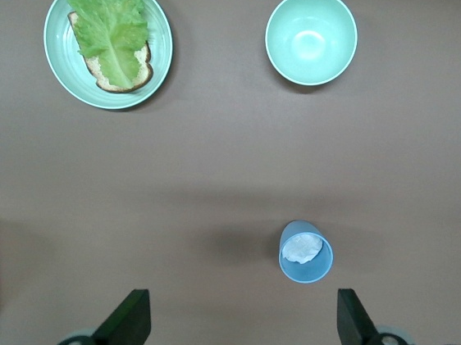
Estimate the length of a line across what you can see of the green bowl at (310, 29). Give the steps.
Physical span ≈ 13.5 cm
Edge pixels: (265, 37), (357, 37)
Span in pixels = 357 - 265 = 92 px
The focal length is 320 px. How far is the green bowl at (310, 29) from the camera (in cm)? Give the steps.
Distance from the camera = focal length · physical span / span in pixels = 320 · 13.5 / 92 = 47.0 cm
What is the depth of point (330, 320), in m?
0.588
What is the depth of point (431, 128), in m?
0.533
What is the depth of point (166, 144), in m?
0.536
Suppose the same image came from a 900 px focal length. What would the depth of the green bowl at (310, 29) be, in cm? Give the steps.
Distance from the camera = focal length · physical span / span in pixels = 900 · 13.5 / 92 = 132.1 cm
